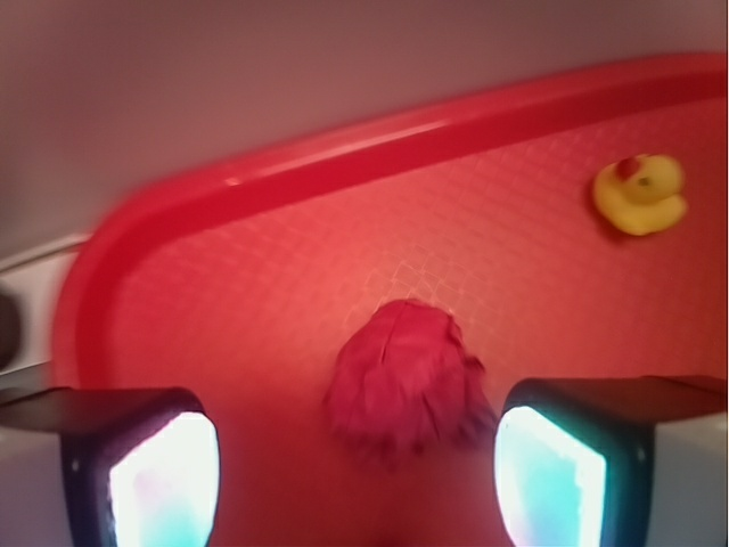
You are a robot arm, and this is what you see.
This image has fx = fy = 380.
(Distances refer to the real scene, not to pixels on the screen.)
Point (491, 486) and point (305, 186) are 13.7cm apart.
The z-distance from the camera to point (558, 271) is 14.8cm.
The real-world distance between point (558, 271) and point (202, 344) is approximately 14.5cm.
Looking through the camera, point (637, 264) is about 14.8cm away.
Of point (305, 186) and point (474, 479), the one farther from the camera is point (305, 186).
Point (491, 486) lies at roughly 13.4cm from the camera.
